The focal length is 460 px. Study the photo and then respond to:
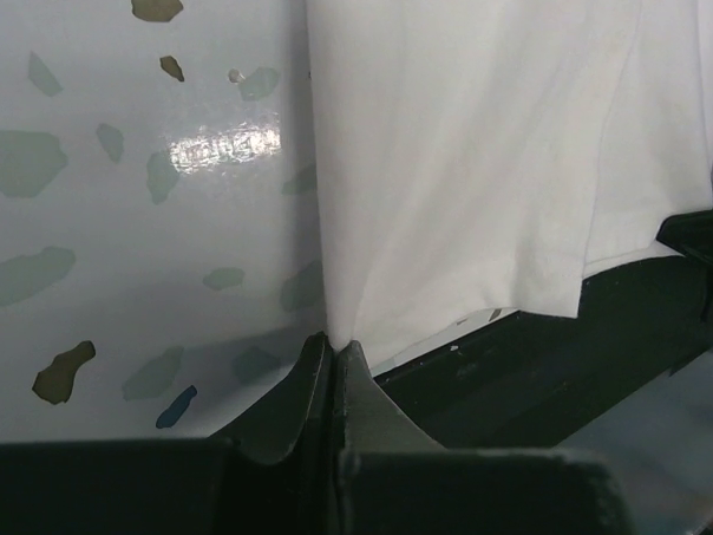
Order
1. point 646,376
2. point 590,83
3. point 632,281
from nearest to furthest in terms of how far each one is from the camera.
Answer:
point 590,83 → point 632,281 → point 646,376

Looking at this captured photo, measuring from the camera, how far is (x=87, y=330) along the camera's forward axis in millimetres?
118

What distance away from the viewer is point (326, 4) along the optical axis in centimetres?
11.3

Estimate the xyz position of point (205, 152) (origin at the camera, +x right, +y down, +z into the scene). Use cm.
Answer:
(-3.8, -2.9, 11.7)

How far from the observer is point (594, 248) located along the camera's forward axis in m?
0.22

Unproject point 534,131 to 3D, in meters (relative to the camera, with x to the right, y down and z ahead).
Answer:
(0.065, -0.049, 0.166)

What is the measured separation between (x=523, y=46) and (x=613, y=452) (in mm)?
321

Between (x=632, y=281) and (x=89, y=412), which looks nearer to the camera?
(x=89, y=412)

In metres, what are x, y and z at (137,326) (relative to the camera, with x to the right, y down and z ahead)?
(-0.059, 0.016, 0.124)

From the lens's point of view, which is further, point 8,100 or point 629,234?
point 629,234

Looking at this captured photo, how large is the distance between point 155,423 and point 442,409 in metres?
0.12

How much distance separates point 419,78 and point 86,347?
0.12 meters

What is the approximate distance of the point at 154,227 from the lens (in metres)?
0.12

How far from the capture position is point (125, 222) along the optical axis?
0.11m

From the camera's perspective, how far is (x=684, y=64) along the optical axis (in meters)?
0.20

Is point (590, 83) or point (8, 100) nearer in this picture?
point (8, 100)

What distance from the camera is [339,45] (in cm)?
11.8

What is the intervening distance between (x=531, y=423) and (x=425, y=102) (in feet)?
0.65

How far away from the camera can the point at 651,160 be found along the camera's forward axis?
0.707 feet

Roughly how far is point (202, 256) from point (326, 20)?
0.07 metres

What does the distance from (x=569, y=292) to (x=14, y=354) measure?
0.19m

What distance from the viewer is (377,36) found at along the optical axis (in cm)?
12.2

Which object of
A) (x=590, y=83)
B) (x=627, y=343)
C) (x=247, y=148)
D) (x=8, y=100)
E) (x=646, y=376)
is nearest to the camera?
(x=8, y=100)
